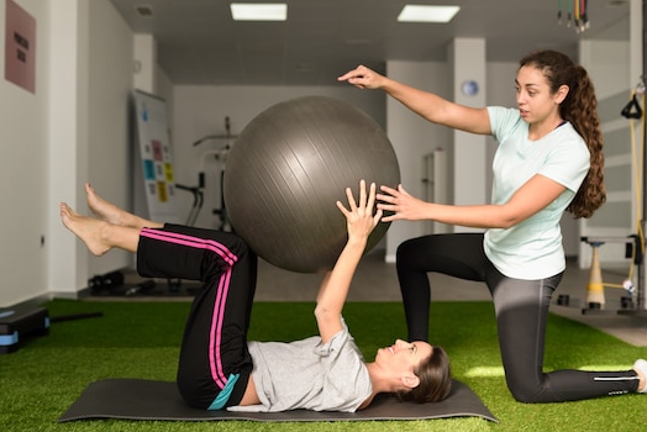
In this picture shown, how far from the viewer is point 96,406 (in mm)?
2088

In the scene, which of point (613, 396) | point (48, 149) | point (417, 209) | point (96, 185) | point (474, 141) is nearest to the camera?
point (417, 209)

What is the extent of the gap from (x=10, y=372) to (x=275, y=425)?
51.1 inches

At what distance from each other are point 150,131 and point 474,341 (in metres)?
4.91

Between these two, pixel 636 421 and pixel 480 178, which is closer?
pixel 636 421

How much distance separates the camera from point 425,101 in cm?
242

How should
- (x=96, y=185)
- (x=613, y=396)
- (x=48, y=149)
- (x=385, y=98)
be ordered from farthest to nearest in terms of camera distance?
(x=385, y=98) → (x=96, y=185) → (x=48, y=149) → (x=613, y=396)

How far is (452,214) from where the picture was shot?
2.00 m

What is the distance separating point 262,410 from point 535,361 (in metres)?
0.90

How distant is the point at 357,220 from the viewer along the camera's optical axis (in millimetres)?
1903

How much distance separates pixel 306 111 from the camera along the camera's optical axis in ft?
6.48

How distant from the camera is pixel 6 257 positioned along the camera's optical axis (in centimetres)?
415

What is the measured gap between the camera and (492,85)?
939cm

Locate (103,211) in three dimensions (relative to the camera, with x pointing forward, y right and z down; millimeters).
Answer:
(2324, -749, -15)

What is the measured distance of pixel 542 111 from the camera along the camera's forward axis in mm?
2207

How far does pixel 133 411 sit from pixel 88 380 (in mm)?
583

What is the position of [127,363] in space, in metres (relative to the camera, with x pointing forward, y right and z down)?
(2.87, -0.82, 0.62)

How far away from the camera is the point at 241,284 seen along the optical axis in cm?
203

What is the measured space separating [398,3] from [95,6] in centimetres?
279

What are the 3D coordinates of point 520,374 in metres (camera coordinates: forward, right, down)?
(2.24, 0.64, 0.52)

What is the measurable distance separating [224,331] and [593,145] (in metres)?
1.34

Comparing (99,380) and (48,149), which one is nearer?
(99,380)

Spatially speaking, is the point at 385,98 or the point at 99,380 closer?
the point at 99,380
